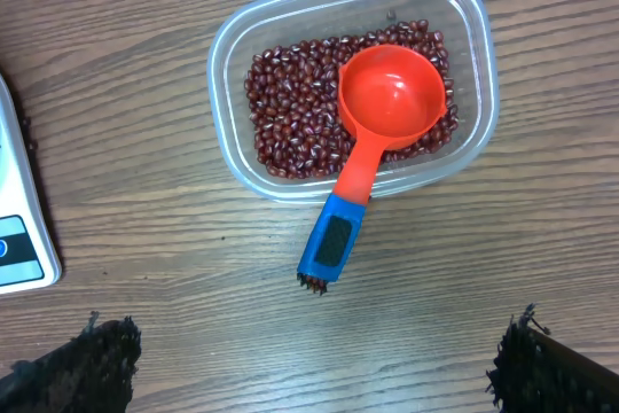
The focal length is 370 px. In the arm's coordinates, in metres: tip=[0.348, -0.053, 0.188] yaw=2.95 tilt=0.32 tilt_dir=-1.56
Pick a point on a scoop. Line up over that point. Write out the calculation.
Scoop: at (390, 86)
Spot straight below the gripper: (336, 246)
Gap right in the picture ≈ 0.032 m
Gap up in the picture ≈ 0.094 m
Picture right, in the arm's axes = (cos(yaw), sin(yaw)) = (cos(2.95), sin(2.95)) = (-0.982, 0.190)
Picture up, in the arm's axes = (-sin(yaw), cos(yaw)) = (-0.190, -0.982)
Move = gap right · picture right + gap up · picture up = 0.032 · (-0.982, 0.190) + 0.094 · (-0.190, -0.982) = (-0.049, -0.086) m
New position = tip + move = (0.348, -0.053) + (-0.049, -0.086) = (0.299, -0.139) m
Distance to move = √((-0.049)² + (-0.086)²) = 0.099 m
Lined up before moving (within 0.02 m)? 0.099 ≥ 0.02, so no
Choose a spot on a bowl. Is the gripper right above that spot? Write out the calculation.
Bowl: at (275, 22)
Spot straight below the gripper: (336, 246)
Gap right in the picture ≈ -0.039 m
Gap up in the picture ≈ 0.126 m
Picture right, in the arm's axes = (cos(yaw), sin(yaw)) = (cos(2.95), sin(2.95)) = (-0.982, 0.190)
Picture up, in the arm's axes = (-sin(yaw), cos(yaw)) = (-0.190, -0.982)
Move = gap right · picture right + gap up · picture up = -0.039 · (-0.982, 0.190) + 0.126 · (-0.190, -0.982) = (0.014, -0.131) m
New position = tip + move = (0.348, -0.053) + (0.014, -0.131) = (0.362, -0.184) m
Distance to move = √(0.014² + (-0.131)²) = 0.132 m
Lined up (within 0.02 m)? 0.132 ≥ 0.02, so no
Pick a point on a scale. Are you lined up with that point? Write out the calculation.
Scale: at (8, 258)
Spot straight below the gripper: (336, 246)
Gap right in the picture ≈ -0.269 m
Gap up in the picture ≈ -0.036 m
Picture right, in the arm's axes = (cos(yaw), sin(yaw)) = (cos(2.95), sin(2.95)) = (-0.982, 0.190)
Picture up, in the arm's axes = (-sin(yaw), cos(yaw)) = (-0.190, -0.982)
Move = gap right · picture right + gap up · picture up = -0.269 · (-0.982, 0.190) + (-0.036) · (-0.190, -0.982) = (0.271, -0.016) m
New position = tip + move = (0.348, -0.053) + (0.271, -0.016) = (0.619, -0.069) m
Distance to move = √(0.271² + (-0.016)²) = 0.271 m
Lined up (within 0.02 m)? 0.271 ≥ 0.02, so no
